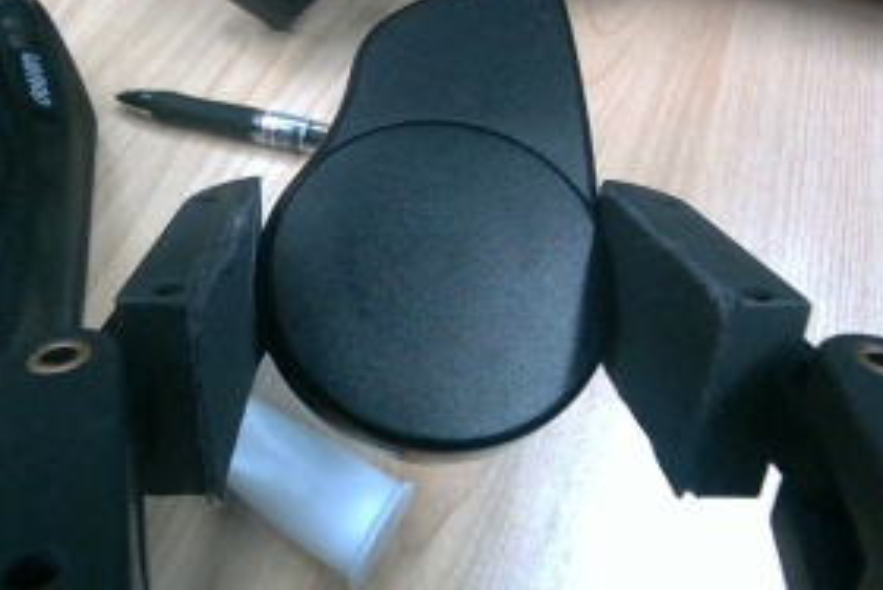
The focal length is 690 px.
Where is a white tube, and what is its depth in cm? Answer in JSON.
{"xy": [335, 503], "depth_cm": 15.5}
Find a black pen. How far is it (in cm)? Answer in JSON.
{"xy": [269, 127], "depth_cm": 23.3}
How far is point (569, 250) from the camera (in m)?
0.09
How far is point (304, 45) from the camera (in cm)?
27.0
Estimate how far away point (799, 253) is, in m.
0.22
